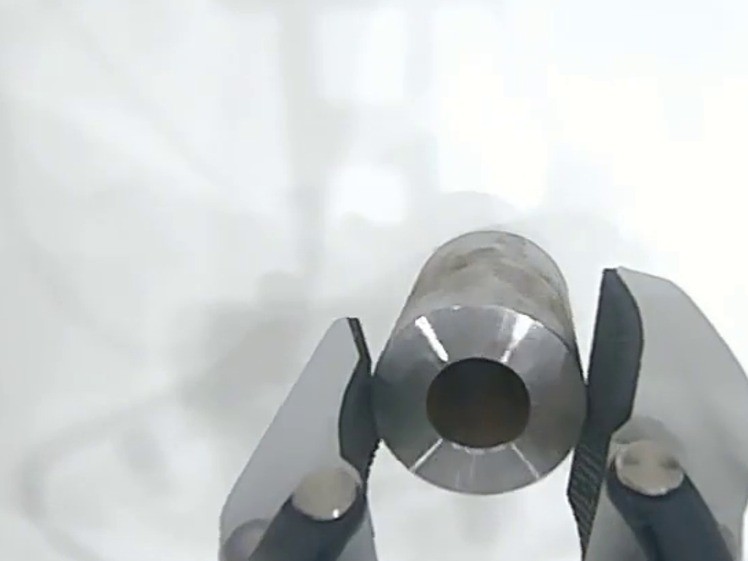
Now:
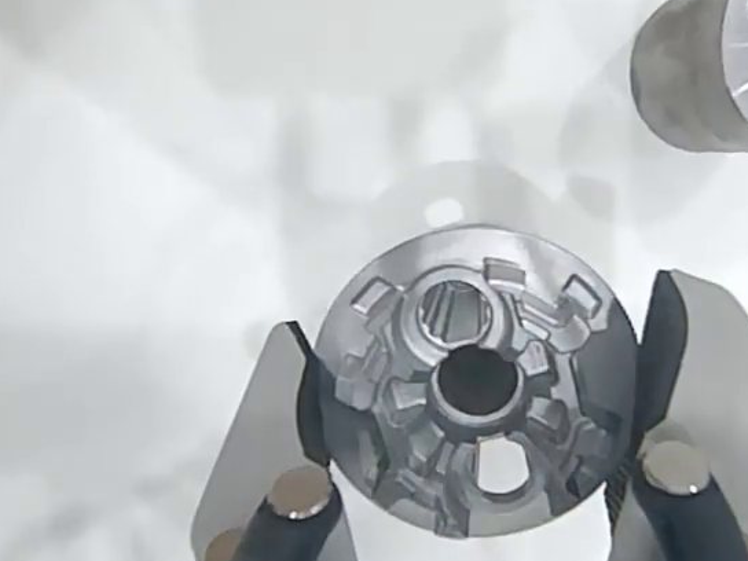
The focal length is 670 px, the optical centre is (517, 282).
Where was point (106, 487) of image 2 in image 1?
out of view
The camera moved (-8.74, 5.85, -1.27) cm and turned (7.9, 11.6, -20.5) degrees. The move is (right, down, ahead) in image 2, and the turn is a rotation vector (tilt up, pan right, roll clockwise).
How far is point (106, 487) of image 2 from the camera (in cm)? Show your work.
Same point in image 1: out of view, so can't triangulate
Depth by eye ≈ 17.2 cm
